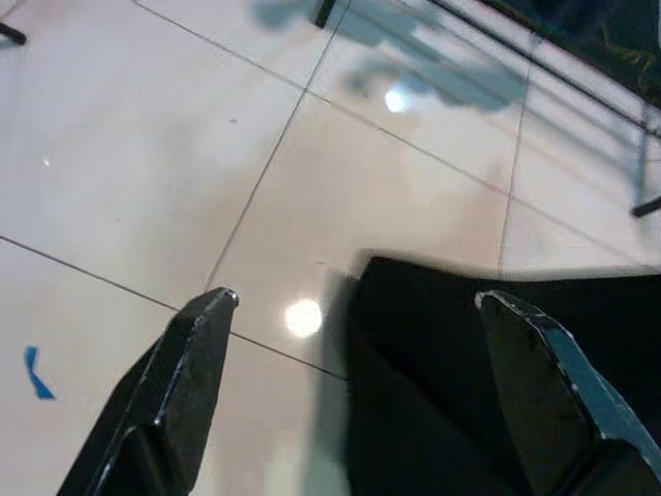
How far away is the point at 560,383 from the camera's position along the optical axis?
0.244 feet

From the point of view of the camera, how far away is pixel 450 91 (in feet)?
3.36

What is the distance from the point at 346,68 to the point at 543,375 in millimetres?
942

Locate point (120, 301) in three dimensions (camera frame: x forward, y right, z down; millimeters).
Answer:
(680, -344, 90)

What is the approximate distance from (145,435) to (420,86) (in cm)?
103.8

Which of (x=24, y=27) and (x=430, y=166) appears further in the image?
(x=430, y=166)

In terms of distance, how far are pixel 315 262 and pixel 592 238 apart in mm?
736

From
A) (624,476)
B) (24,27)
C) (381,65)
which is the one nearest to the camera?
(624,476)

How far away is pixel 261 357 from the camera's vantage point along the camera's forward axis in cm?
72.6

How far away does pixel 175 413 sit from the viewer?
70mm

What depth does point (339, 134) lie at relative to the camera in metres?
0.91

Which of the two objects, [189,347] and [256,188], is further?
[256,188]

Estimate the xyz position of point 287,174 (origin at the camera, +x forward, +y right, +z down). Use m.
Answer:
(0.850, -0.091, -0.144)

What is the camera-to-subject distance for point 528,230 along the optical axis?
3.291ft

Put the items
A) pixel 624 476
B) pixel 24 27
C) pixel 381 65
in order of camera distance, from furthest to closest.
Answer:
pixel 381 65 → pixel 24 27 → pixel 624 476

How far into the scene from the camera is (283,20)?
91.0 centimetres

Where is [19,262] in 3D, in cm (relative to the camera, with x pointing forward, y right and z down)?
(64.8, -48.6, 2.7)

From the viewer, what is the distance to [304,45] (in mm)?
901

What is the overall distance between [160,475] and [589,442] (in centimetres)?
7.0

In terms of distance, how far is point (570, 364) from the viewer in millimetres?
76

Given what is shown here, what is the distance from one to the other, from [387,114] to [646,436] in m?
0.95

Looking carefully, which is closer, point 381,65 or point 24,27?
point 24,27
